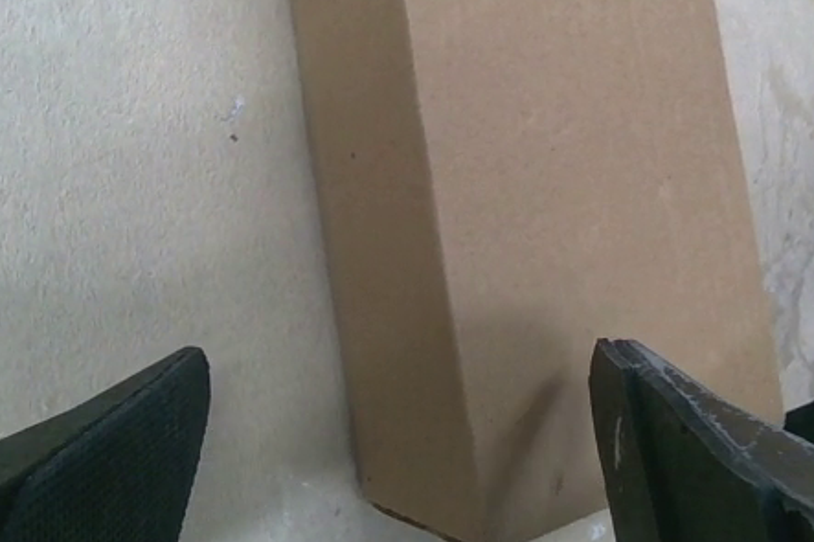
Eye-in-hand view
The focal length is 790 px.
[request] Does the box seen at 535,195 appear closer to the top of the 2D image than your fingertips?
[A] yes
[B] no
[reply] A
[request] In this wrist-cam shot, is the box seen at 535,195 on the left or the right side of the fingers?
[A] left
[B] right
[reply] B
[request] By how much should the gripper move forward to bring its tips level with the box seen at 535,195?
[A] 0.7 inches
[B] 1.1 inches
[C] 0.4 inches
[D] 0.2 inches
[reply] B
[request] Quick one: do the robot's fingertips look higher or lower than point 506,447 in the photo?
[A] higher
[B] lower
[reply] A
